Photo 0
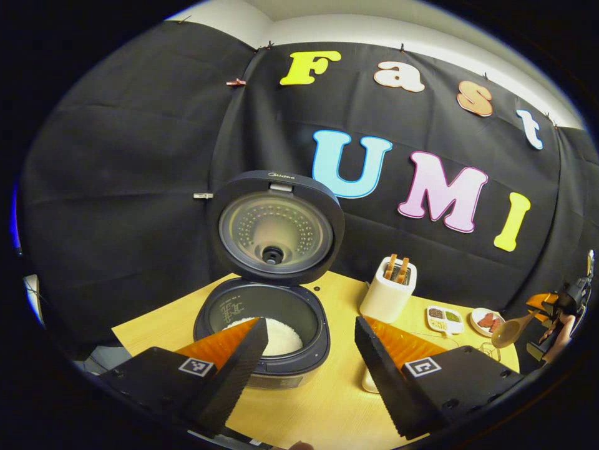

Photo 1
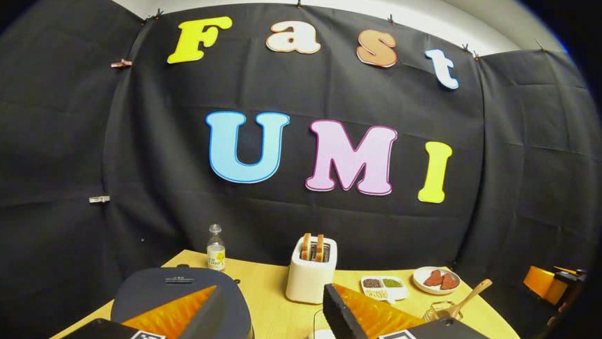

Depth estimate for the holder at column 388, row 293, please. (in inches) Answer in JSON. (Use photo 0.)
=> {"answer_in": 18.9}
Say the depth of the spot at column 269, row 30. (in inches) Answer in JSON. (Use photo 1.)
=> {"answer_in": 33.2}
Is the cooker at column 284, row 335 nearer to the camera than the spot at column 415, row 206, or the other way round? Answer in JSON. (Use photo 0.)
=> {"answer": "cooker at column 284, row 335"}
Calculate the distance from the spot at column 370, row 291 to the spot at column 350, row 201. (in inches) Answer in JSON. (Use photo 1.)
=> {"answer_in": 15.5}
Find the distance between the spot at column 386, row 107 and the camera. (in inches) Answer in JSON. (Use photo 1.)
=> {"answer_in": 33.5}
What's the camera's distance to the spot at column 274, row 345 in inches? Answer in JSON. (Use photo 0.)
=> {"answer_in": 13.0}
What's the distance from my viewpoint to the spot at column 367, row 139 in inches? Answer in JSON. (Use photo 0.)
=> {"answer_in": 28.2}
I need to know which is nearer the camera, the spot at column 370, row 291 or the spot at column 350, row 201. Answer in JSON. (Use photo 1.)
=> {"answer": "spot at column 370, row 291"}
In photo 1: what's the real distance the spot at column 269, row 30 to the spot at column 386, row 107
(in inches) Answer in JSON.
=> {"answer_in": 25.6}
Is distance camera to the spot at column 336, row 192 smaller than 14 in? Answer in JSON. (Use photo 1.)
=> {"answer": false}
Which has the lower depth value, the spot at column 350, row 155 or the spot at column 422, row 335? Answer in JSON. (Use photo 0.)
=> {"answer": "spot at column 422, row 335"}
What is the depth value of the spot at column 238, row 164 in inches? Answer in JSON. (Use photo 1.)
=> {"answer_in": 32.7}
